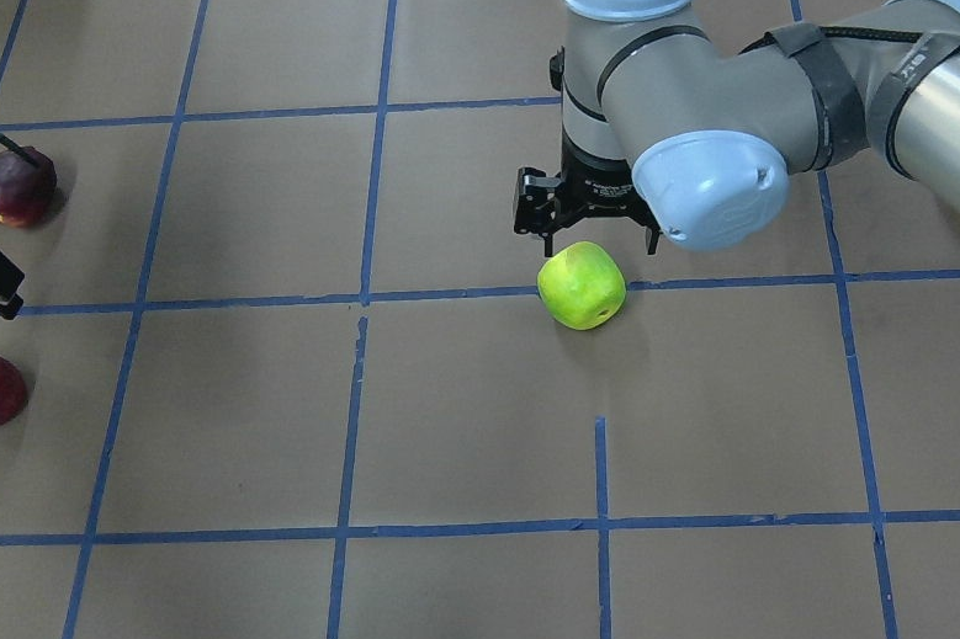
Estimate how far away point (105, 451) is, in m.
0.84
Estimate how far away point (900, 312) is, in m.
0.86
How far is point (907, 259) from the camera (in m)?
0.88
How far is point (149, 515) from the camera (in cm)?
81.1
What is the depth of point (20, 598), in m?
0.79
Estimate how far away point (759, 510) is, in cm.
78.7
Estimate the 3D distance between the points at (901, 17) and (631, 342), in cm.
45.1
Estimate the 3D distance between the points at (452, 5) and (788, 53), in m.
0.67
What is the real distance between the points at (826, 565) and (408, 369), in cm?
43.6
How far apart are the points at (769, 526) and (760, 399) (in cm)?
12.1
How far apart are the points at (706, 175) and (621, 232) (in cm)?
46.2
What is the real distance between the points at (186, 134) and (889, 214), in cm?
78.9
